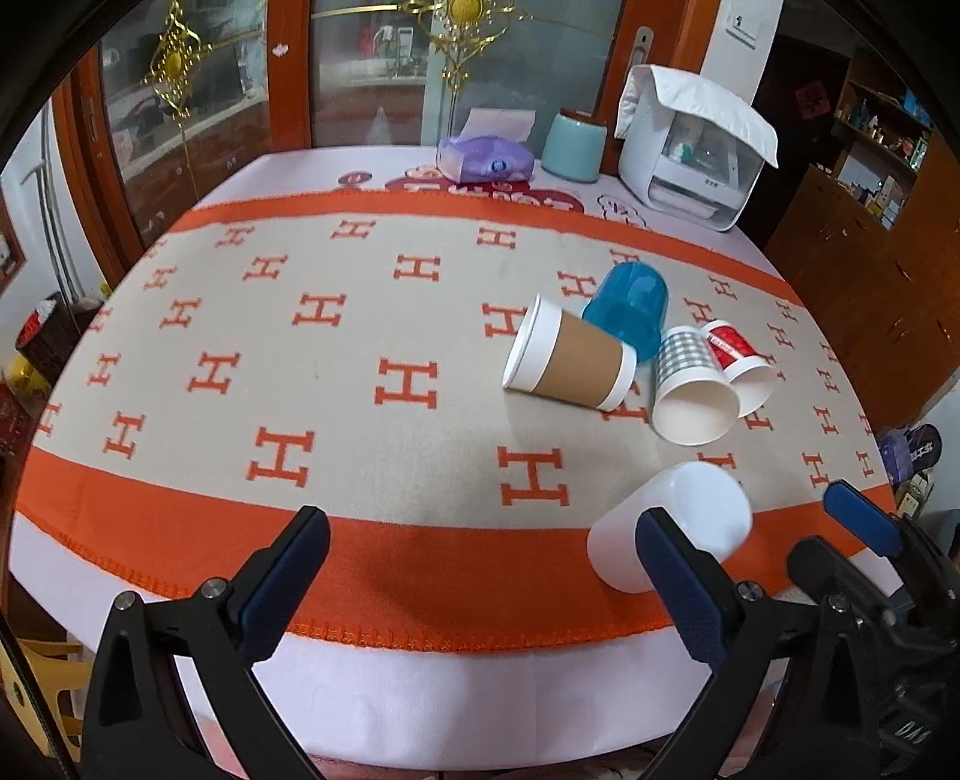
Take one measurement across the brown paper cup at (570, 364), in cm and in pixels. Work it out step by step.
Physical size ≈ 5.7 cm
Endpoints: (556, 398), (589, 324)
Apparent size = √((589 − 556)² + (398 − 324)²) = 81 px
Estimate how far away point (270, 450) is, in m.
0.224
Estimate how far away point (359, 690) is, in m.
0.152
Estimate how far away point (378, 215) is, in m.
0.408
